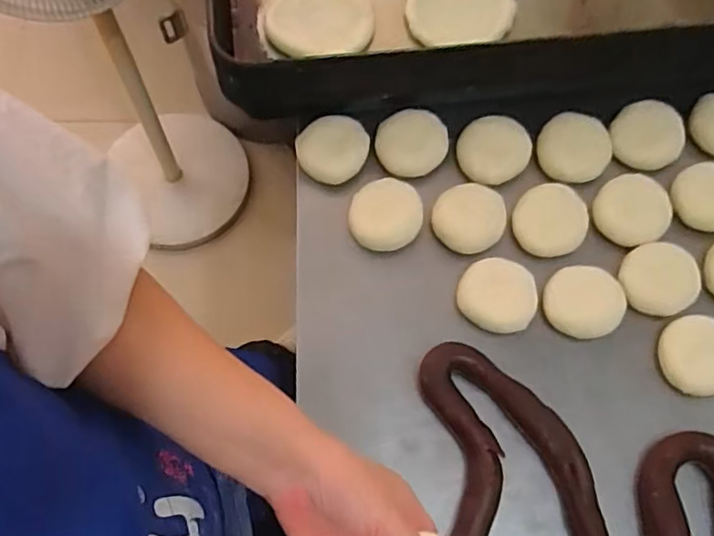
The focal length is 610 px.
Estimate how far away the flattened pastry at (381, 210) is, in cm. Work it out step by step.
Edges: (347, 215), (423, 215)
Real span ≈ 7.1 cm
Apparent span = 423 − 347 = 76 px
Distance = focal length × real span ÷ apparent span = 610 × 7.1 ÷ 76 = 57.0 cm
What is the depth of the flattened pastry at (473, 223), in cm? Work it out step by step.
Edges: (430, 219), (507, 219)
Real span ≈ 7.2 cm
Apparent span = 507 − 430 = 77 px
Distance = focal length × real span ÷ apparent span = 610 × 7.2 ÷ 77 = 57.0 cm
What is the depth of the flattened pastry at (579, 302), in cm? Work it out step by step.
Edges: (541, 302), (627, 303)
Real span ≈ 7.6 cm
Apparent span = √((627 − 541)² + (303 − 302)²) = 86 px
Distance = focal length × real span ÷ apparent span = 610 × 7.6 ÷ 86 = 53.9 cm
